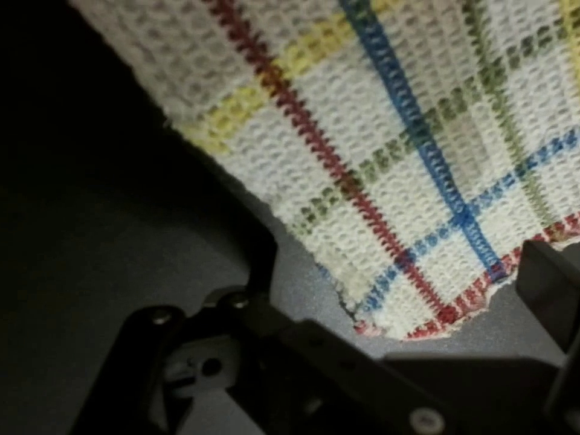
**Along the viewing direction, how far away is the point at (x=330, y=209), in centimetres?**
14.9

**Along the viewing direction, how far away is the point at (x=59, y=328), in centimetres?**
14.9

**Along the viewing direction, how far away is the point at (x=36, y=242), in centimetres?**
13.2

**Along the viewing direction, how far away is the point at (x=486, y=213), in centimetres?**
16.8

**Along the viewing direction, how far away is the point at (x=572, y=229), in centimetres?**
18.1

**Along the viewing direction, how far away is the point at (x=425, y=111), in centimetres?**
13.9

